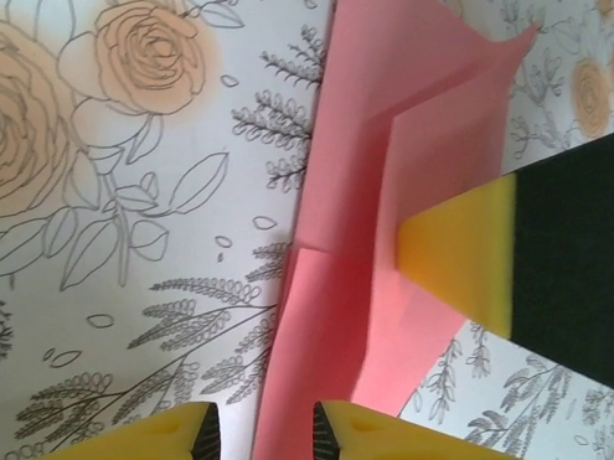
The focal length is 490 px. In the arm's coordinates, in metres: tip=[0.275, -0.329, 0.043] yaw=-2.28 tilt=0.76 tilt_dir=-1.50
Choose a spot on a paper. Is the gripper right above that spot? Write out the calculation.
Paper: pixel (408, 133)
Where the gripper would land: (202, 392)
Gap right in the image ≈ 0.066 m
Gap up in the image ≈ 0.072 m
Image right, in the arm's axes = (cos(yaw), sin(yaw)) = (cos(-2.28), sin(-2.28)) = (-0.651, -0.759)
Image up, in the arm's axes = (-sin(yaw), cos(yaw)) = (0.759, -0.651)
Move = gap right × image right + gap up × image up = 0.066 × (-0.651, -0.759) + 0.072 × (0.759, -0.651) = (0.012, -0.097) m
Target = tip + move = (0.275, -0.329) + (0.012, -0.097) = (0.287, -0.426) m
Distance to move = √(0.012² + (-0.097)²) = 0.098 m
Lined up (within 0.02 m)? 0.098 ≥ 0.02, so no
